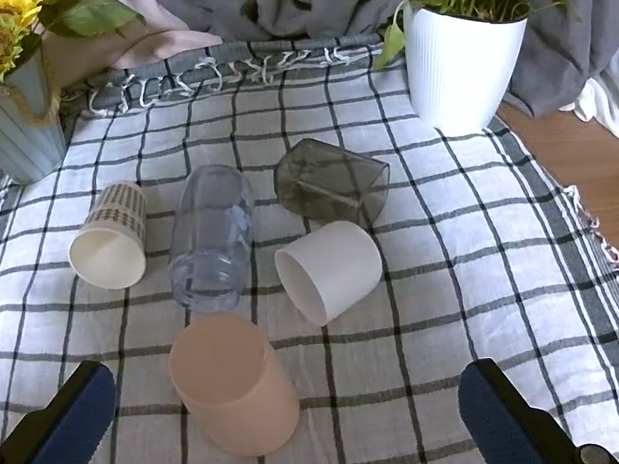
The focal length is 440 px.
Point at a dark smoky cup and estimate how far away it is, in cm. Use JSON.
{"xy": [331, 179], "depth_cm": 38.7}
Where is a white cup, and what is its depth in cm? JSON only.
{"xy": [328, 272], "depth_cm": 31.2}
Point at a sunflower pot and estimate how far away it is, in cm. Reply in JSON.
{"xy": [20, 121], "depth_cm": 43.8}
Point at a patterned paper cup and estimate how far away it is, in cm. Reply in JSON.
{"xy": [110, 235], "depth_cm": 35.3}
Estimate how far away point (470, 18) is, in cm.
35.9
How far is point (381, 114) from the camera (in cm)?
51.4
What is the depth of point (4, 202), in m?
0.497
